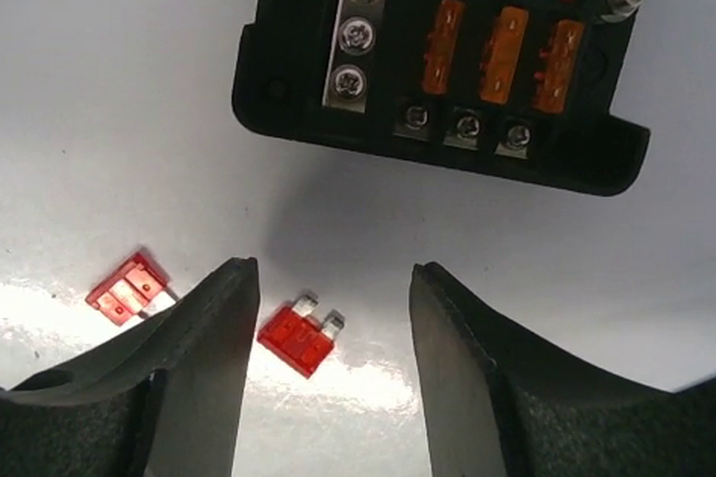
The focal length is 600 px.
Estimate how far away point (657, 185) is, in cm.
16.4
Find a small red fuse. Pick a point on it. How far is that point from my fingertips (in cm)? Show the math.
Where the fingertips would meet: at (322, 274), depth: about 14.9 cm
Small red fuse: at (136, 282), depth: about 16.0 cm
Forward = object depth - fingertip depth = 16.0 - 14.9 = 1.1 cm
Right of the fingertips: about -5.1 cm
Down from the fingertips: about 0.4 cm
Straight-line distance = sqrt(forward^2 + right^2 + down^2) = sqrt(1.1^2 + (-5.1)^2 + 0.4^2) = 5.2 cm
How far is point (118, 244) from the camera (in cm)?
16.0
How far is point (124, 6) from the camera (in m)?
0.146
